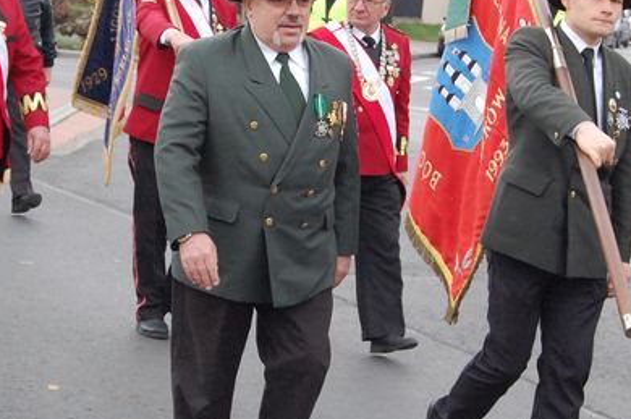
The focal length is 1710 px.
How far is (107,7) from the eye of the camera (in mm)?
10239

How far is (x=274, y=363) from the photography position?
217 inches

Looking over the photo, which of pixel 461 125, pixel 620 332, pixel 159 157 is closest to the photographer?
pixel 159 157

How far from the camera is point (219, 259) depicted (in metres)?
5.44

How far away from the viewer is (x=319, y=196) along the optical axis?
18.2 feet

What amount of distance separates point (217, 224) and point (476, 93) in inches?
88.2

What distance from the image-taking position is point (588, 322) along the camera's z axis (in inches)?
228

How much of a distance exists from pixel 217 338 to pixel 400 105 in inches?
126

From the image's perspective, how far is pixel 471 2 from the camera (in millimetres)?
7333

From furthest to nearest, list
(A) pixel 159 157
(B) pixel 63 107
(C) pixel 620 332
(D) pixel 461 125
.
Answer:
1. (B) pixel 63 107
2. (C) pixel 620 332
3. (D) pixel 461 125
4. (A) pixel 159 157

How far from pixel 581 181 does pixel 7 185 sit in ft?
24.8

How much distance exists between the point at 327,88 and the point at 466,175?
6.27ft

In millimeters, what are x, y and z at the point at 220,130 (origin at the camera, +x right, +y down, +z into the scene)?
(-301, -252, 5450)

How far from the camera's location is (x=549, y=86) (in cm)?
561

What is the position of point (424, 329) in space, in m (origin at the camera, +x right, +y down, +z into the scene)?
(0.58, 0.64, 9.15)

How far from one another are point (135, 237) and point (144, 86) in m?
0.75

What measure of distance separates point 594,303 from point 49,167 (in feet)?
31.2

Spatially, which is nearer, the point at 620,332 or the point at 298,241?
the point at 298,241

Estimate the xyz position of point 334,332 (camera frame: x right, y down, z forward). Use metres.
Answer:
(0.10, 0.64, 8.91)

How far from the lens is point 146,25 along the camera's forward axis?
26.9 ft

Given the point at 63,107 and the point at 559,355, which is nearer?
the point at 559,355

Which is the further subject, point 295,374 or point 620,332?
point 620,332

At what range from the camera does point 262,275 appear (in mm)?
5429
